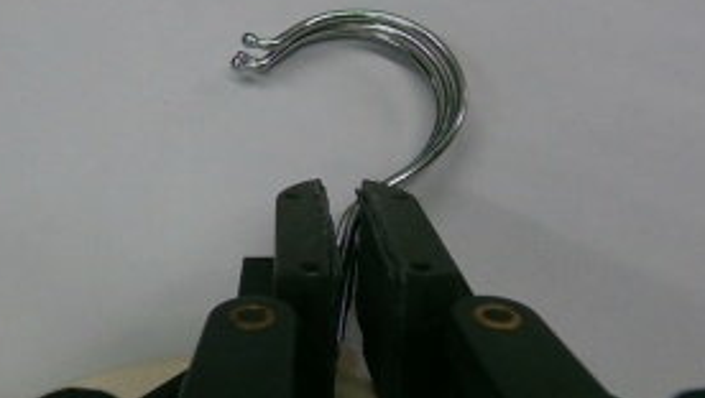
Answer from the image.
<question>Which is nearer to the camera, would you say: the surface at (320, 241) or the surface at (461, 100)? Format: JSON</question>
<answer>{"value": "surface at (320, 241)"}</answer>
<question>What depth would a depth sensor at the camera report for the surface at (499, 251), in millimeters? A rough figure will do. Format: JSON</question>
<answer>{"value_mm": 115}</answer>
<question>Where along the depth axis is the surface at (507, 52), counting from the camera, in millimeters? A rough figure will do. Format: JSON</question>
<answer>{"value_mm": 134}</answer>
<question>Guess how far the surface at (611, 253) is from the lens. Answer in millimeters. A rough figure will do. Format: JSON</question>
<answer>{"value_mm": 115}</answer>
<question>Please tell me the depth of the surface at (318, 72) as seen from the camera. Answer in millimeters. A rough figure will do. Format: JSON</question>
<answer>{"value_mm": 133}</answer>
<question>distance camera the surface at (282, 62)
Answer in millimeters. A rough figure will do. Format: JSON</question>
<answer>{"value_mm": 134}</answer>
